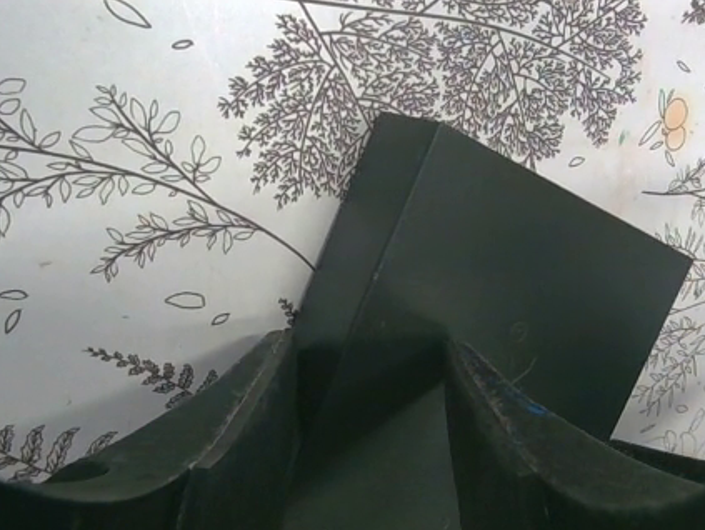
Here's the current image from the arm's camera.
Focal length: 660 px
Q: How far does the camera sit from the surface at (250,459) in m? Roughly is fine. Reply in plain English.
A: It's roughly 0.09 m from the lens.
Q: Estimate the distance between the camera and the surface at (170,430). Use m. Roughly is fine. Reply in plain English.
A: The depth is 0.09 m.
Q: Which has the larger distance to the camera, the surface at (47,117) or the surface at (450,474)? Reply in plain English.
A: The farther one is the surface at (450,474).
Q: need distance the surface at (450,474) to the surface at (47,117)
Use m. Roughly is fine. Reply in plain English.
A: Close to 0.12 m.
